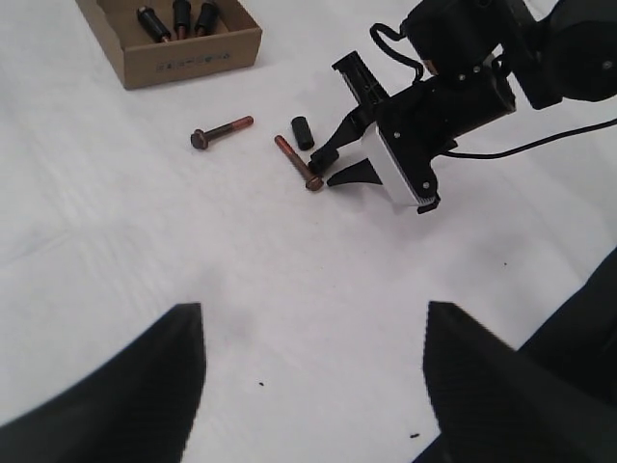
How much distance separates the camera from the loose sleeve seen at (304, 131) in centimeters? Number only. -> 51.7
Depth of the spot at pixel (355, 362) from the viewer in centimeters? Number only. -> 42.0
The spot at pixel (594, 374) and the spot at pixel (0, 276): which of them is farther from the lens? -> spot at pixel (594, 374)
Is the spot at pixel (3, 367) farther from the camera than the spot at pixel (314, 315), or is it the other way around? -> spot at pixel (314, 315)
